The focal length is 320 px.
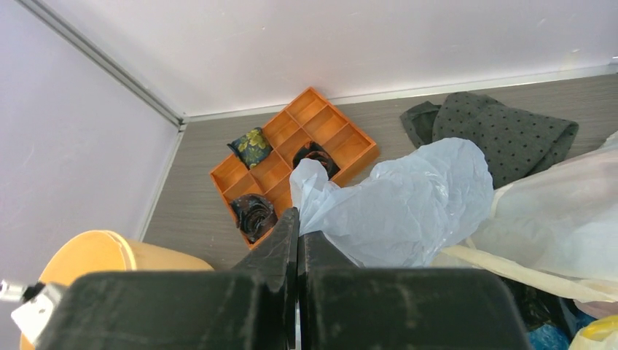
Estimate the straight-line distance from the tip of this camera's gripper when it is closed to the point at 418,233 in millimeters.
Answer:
62

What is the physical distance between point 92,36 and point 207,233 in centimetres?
57.9

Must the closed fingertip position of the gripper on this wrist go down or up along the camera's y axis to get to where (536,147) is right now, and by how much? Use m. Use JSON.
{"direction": "up", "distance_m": 0.067}

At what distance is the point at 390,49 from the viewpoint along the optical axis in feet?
2.172

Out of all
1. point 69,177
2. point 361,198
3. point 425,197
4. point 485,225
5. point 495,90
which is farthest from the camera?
point 69,177

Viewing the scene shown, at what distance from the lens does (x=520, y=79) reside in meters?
0.645

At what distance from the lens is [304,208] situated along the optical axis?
13.1cm

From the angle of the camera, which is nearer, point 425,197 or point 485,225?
point 425,197

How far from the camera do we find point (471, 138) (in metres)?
0.567

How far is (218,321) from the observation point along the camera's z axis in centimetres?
3.1

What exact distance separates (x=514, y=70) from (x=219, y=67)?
0.677 m

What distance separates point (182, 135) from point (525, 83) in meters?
0.930

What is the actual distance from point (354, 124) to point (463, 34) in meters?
0.267

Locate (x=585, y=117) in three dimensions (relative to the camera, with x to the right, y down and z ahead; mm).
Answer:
(508, -111, 564)

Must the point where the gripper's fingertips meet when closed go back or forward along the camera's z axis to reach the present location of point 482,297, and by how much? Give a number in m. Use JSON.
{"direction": "back", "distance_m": 0.117}

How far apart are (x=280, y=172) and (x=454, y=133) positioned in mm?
394

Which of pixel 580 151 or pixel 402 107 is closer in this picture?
pixel 580 151

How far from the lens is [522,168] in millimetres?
492

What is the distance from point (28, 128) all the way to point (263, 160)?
537 mm

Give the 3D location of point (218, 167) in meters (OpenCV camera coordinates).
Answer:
(-0.224, -0.030, 0.815)

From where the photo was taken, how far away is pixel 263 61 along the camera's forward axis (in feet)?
2.499

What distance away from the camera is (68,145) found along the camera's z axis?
0.785 m

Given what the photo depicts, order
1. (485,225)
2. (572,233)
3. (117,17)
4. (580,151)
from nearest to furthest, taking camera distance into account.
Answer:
(572,233)
(485,225)
(580,151)
(117,17)

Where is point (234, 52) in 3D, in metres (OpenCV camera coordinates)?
(-0.170, -0.304, 0.754)

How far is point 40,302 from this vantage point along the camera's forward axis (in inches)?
12.37

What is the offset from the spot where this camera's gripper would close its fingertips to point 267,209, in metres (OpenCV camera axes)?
(-0.079, 0.048, 0.533)

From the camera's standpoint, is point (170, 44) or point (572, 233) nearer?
point (572, 233)
